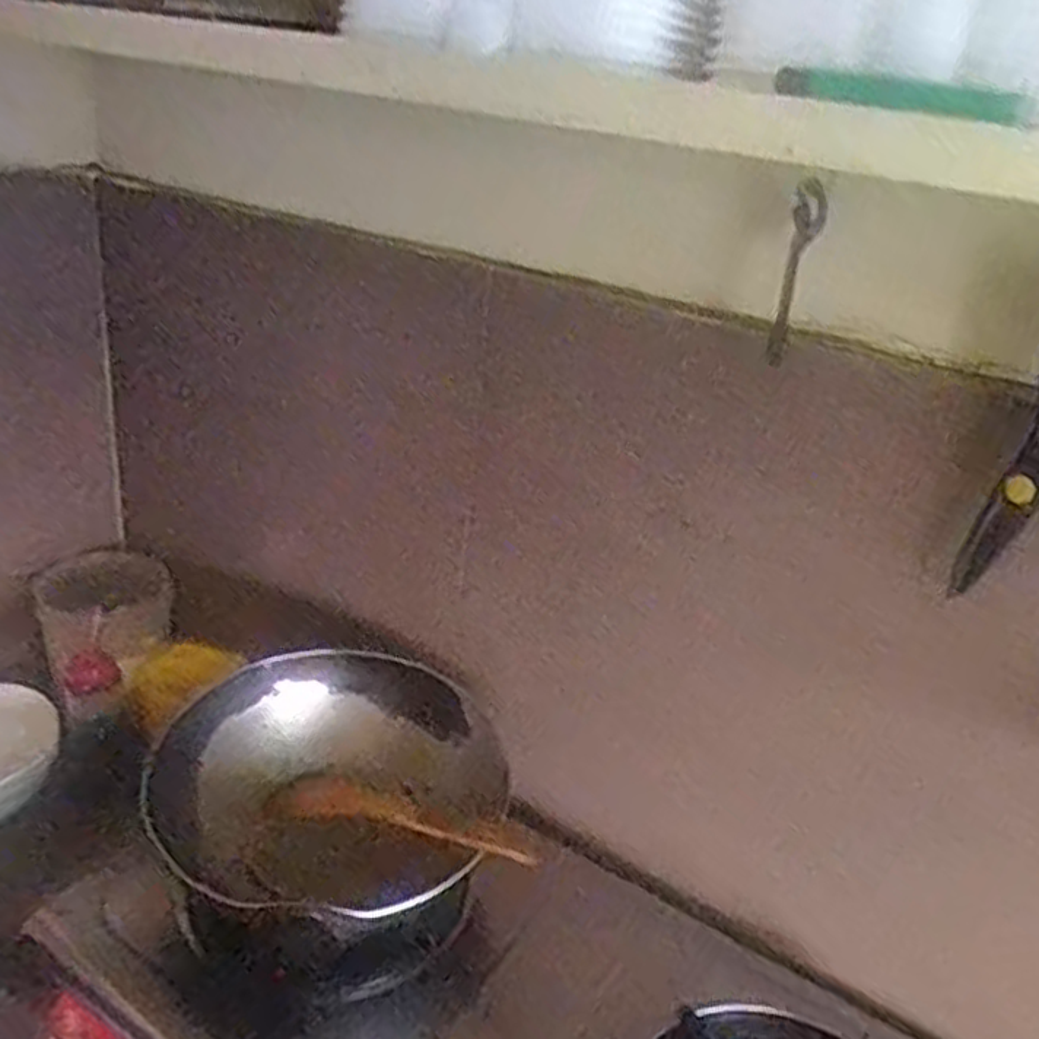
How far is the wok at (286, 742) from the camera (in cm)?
80.8
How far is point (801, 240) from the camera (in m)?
0.571
